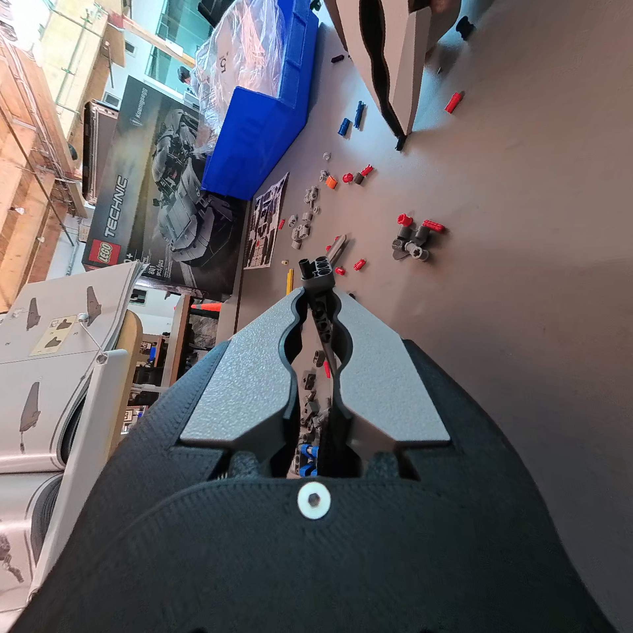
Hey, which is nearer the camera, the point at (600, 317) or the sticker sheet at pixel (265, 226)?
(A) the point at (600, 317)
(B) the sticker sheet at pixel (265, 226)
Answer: A
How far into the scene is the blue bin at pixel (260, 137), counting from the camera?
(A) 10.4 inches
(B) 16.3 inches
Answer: B
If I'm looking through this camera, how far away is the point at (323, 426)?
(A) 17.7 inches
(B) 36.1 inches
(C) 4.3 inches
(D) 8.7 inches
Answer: D
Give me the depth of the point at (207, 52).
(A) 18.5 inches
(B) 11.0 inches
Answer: A
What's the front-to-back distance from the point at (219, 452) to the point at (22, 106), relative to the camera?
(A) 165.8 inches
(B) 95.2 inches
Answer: A
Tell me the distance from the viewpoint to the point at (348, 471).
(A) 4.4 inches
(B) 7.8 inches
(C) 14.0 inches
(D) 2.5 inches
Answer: A
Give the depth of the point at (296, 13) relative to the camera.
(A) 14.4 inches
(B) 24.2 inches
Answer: A
